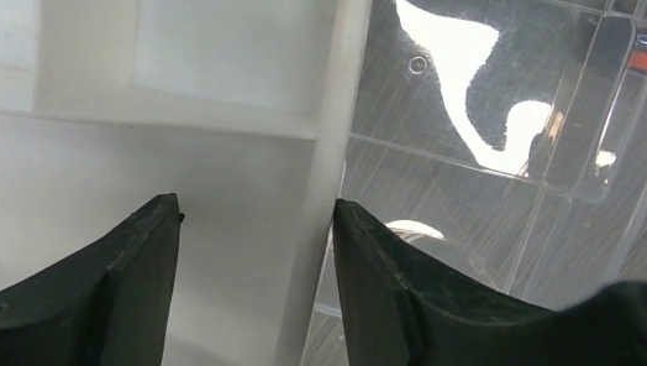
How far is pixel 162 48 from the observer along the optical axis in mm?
171

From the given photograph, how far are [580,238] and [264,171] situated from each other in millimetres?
255

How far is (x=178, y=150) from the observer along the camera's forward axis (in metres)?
0.170

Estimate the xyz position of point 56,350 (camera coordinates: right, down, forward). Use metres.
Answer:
(-0.031, 0.019, 0.060)

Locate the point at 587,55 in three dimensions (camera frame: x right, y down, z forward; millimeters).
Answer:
(151, -74, 320)

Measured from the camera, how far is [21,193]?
0.589ft

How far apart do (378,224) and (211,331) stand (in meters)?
0.097

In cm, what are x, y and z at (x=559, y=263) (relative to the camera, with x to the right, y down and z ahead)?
(14.6, 4.9, 35.6)

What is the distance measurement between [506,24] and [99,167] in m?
0.249

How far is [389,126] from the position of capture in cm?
33.9

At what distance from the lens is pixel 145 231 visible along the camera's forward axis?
4.30 inches

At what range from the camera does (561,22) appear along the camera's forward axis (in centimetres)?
31.6

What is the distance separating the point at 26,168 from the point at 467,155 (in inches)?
9.96

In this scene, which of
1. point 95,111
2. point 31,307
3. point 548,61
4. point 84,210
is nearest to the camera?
point 31,307

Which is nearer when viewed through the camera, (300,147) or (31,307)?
(31,307)

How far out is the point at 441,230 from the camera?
356 millimetres

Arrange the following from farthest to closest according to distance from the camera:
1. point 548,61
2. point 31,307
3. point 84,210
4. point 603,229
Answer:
point 603,229 → point 548,61 → point 84,210 → point 31,307

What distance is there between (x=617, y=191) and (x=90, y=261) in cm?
33.0

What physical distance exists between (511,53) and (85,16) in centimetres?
25.2

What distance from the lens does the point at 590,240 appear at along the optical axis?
0.351 metres

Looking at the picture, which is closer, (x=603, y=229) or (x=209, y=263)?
(x=209, y=263)

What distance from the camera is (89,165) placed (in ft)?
0.571
